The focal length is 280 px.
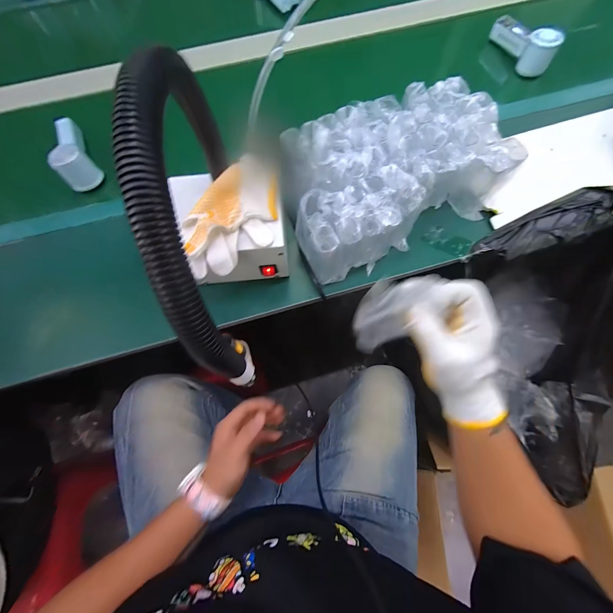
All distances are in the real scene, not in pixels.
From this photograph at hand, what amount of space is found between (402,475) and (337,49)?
4.249ft

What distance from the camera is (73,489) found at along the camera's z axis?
0.775 meters

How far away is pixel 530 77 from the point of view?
606 mm

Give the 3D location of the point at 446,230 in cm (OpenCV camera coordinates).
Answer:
(24.3, -13.1, 48.9)

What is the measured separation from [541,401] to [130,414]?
2.760 feet

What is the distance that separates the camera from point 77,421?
105.7cm

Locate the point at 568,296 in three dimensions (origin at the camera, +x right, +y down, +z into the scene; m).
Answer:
(0.651, -0.025, 0.697)

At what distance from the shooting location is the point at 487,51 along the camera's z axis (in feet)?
2.189

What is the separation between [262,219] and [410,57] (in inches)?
45.31

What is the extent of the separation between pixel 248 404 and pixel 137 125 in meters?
0.349

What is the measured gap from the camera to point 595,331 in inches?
22.41

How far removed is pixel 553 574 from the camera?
260 millimetres

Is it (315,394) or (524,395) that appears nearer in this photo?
(524,395)

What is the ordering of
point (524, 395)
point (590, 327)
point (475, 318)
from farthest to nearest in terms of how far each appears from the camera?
point (524, 395) > point (590, 327) > point (475, 318)

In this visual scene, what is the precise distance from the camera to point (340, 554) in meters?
0.282

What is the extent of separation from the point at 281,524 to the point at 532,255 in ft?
2.880

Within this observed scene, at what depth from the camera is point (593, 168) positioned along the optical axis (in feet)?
1.704

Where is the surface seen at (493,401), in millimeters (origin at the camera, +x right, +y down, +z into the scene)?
(202, 102, 305)

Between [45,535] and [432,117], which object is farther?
[45,535]

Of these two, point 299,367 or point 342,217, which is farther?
point 299,367

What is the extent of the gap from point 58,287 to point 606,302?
119.4cm

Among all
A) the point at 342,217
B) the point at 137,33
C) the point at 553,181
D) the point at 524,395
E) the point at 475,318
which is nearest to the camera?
the point at 475,318

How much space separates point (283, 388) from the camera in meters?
1.062
